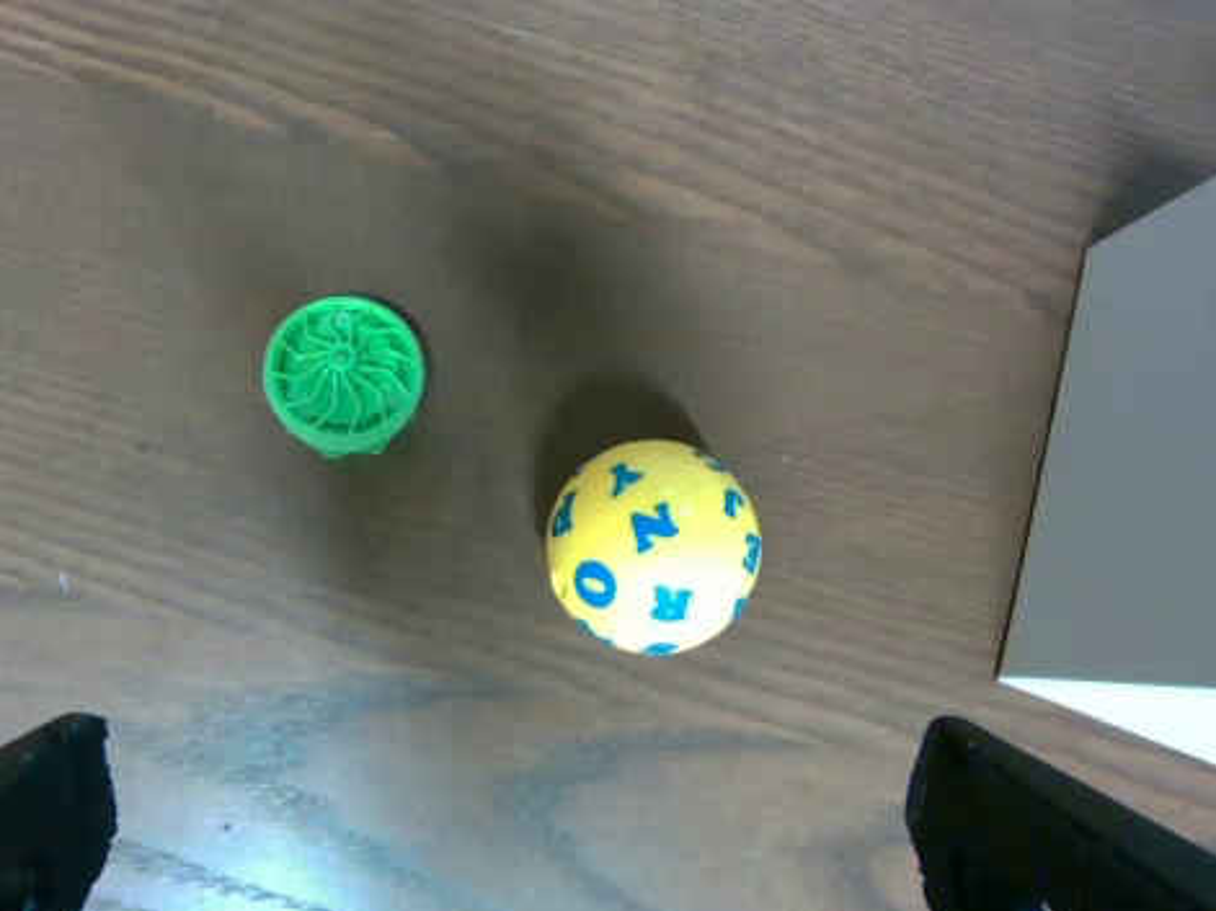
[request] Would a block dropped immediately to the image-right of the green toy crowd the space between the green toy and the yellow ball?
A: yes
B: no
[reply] A: yes
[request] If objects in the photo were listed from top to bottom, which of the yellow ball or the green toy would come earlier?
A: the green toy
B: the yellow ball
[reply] A: the green toy
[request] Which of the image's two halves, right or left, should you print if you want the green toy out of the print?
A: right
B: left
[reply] A: right
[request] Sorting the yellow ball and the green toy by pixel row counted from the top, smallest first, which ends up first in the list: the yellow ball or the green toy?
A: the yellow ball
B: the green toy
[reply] B: the green toy
